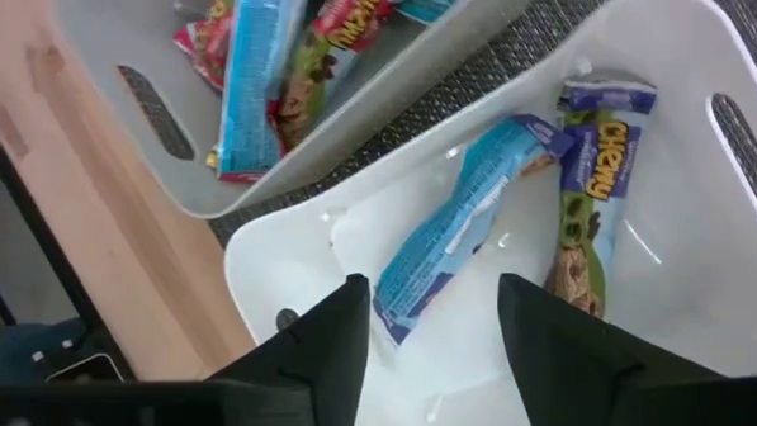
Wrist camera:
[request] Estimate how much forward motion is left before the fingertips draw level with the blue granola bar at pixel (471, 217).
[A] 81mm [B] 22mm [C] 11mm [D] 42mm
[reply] A
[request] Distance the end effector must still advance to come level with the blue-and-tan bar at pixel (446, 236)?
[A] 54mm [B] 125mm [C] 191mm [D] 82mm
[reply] D
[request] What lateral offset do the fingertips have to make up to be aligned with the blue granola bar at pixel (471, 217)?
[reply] 20mm right
